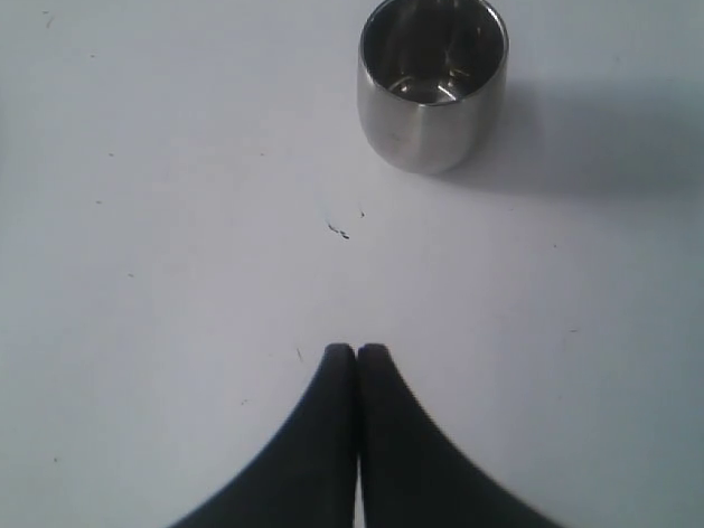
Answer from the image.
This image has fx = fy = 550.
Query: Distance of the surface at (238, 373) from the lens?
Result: 28.5 cm.
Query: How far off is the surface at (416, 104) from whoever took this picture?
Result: 24.3 cm.
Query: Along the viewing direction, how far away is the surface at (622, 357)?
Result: 27.2 cm.
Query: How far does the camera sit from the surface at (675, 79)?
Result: 32.4 cm.
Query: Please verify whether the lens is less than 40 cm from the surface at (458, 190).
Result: Yes.
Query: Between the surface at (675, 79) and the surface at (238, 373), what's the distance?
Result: 30.0 cm.
